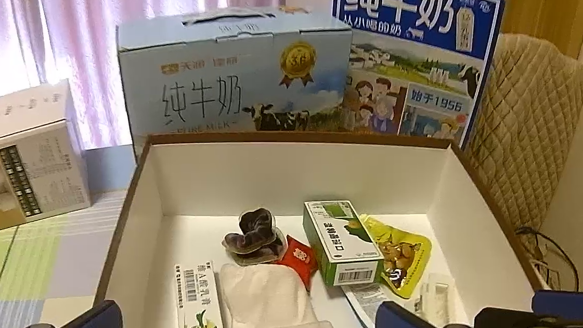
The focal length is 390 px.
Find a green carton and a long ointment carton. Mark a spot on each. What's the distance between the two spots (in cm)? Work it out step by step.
Green carton: pixel (344, 243), depth ~ 36.9 cm
Long ointment carton: pixel (198, 311), depth ~ 33.9 cm
Offset in the image plane ~ 15.0 cm
Depth offset = 36.9 - 33.9 = 3.0 cm
Straight-line distance = sqrt(offset in the image plane**2 + depth offset**2) = sqrt(15.0**2 + 3.0**2) = 15.3 cm
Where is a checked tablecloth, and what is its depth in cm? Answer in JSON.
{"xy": [0, 275], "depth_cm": 39.0}
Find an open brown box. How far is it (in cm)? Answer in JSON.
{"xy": [302, 171], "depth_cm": 42.3}
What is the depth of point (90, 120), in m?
1.404
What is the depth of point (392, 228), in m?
0.420
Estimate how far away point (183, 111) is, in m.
0.426
